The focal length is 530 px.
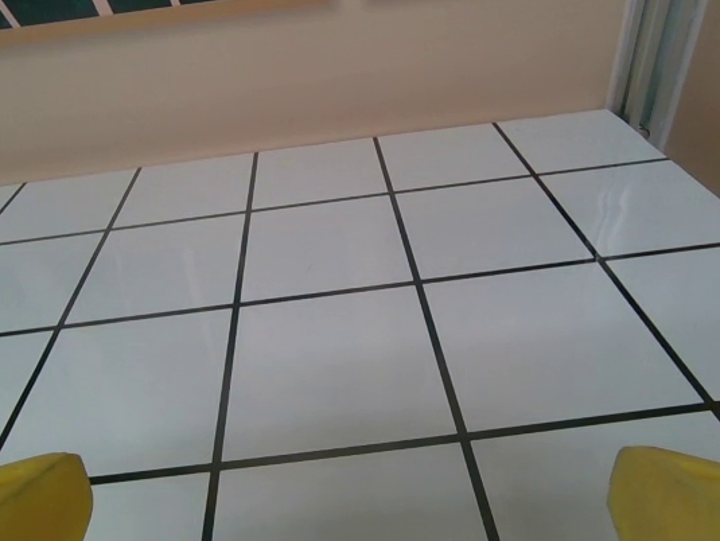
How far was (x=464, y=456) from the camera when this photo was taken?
20.5cm

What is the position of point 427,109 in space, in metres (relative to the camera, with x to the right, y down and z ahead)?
(0.059, -0.142, 0.475)

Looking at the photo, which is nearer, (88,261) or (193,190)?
(88,261)

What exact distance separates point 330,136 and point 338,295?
0.231m

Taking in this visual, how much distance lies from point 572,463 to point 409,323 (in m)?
0.098

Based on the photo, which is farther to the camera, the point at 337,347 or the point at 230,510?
the point at 337,347

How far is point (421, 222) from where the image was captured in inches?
13.35

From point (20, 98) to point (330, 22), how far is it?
26.7cm

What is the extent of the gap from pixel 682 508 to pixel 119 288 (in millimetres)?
302

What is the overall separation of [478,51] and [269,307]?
303mm

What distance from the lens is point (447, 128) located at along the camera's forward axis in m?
0.486

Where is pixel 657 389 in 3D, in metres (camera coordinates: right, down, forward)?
(0.124, 0.050, 0.224)

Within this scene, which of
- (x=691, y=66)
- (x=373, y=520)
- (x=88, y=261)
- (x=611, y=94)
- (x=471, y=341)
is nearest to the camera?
(x=373, y=520)

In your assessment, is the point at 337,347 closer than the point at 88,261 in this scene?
Yes

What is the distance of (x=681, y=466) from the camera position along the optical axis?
79 mm

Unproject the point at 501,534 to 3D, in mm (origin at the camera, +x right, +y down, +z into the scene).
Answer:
(48, 90, 180)

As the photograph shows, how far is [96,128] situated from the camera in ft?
1.492

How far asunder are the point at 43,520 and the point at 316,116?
1.400 feet

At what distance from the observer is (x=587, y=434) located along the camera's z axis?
8.26 inches

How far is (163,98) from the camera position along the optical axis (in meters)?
0.448

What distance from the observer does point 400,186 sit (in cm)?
37.8

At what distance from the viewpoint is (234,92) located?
45.0cm

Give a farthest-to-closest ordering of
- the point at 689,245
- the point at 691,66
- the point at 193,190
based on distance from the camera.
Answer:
1. the point at 691,66
2. the point at 193,190
3. the point at 689,245
